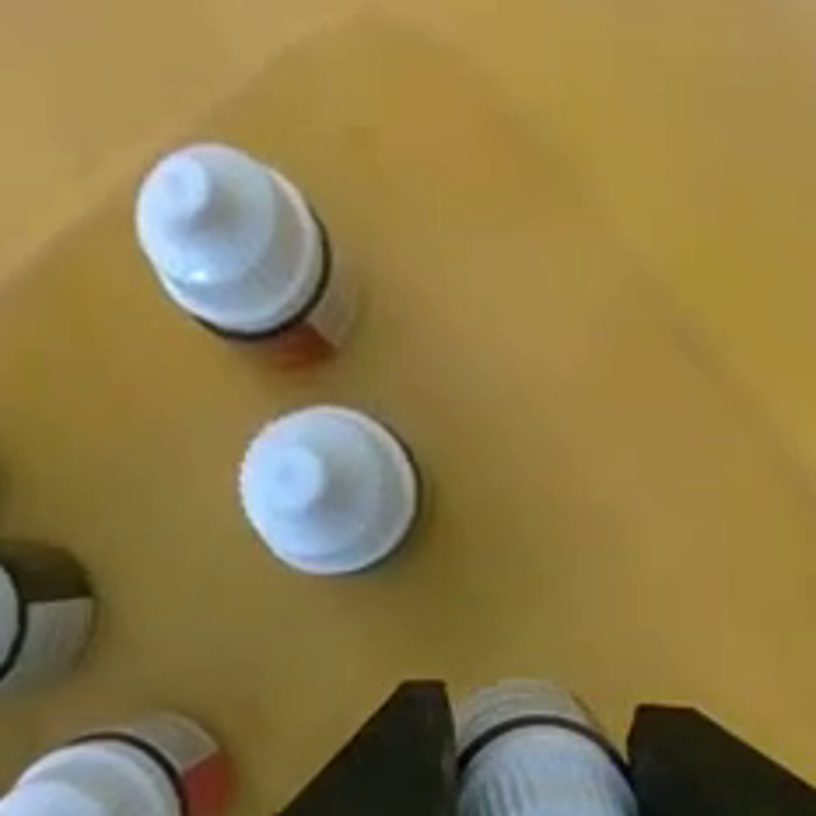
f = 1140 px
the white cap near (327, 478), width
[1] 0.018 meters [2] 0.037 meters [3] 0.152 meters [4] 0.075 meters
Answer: [1]
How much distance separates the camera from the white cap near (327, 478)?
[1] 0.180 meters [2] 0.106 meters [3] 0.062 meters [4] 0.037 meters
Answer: [2]
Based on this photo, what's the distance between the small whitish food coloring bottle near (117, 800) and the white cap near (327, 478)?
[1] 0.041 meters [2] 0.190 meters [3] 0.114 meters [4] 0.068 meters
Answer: [1]
